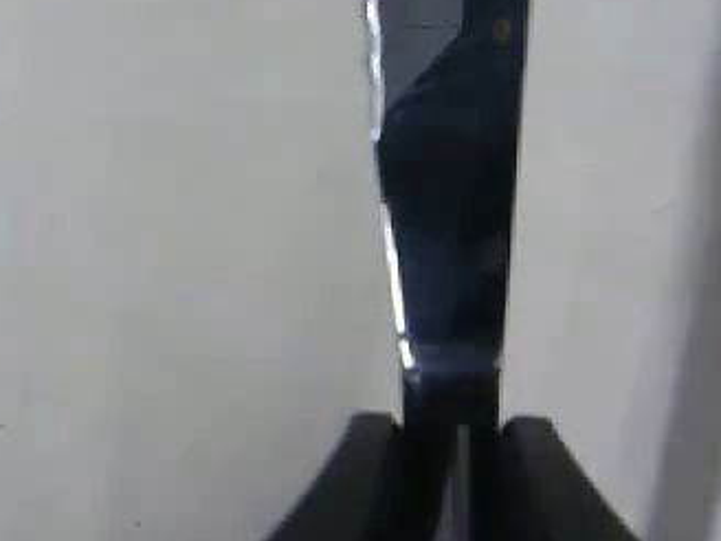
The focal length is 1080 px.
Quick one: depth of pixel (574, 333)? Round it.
19cm
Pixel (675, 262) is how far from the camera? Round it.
18cm
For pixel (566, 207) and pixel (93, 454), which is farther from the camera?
pixel (93, 454)
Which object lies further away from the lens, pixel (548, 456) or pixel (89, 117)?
pixel (89, 117)
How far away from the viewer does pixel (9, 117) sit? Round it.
27cm
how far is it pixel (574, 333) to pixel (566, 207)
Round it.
2cm
